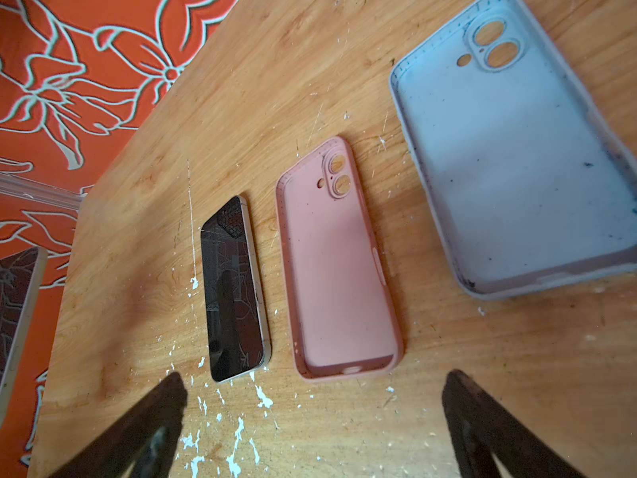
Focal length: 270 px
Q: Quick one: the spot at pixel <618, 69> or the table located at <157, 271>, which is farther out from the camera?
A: table located at <157, 271>
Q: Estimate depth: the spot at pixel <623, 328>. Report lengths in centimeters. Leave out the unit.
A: 10.3
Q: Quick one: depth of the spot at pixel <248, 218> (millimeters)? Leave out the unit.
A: 249
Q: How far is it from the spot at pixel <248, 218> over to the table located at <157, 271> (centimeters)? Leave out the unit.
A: 18.7
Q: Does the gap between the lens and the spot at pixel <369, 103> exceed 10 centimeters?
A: yes
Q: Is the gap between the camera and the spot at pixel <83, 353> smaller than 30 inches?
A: yes
